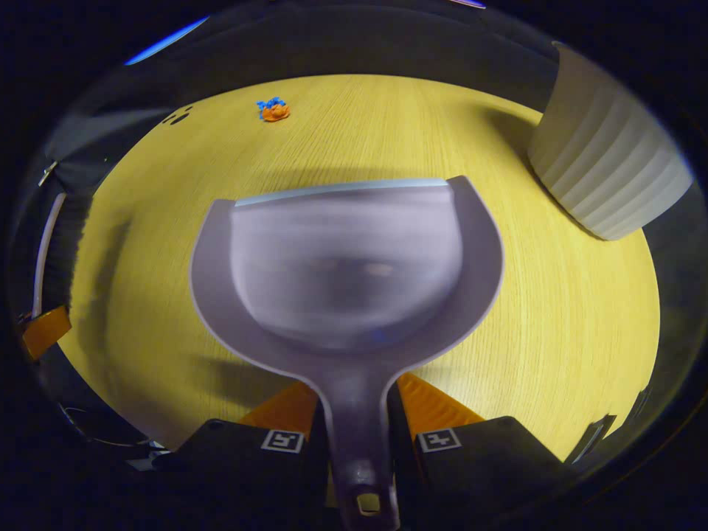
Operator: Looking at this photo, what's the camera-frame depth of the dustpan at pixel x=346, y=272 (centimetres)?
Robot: 15.8cm
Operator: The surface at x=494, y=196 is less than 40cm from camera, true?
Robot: yes
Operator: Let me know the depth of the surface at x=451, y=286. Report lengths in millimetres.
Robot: 150mm
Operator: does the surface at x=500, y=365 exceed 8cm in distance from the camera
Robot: yes
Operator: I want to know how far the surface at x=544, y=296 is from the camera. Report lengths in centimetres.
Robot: 14.3cm
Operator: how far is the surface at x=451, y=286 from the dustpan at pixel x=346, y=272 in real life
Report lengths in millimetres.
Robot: 72mm
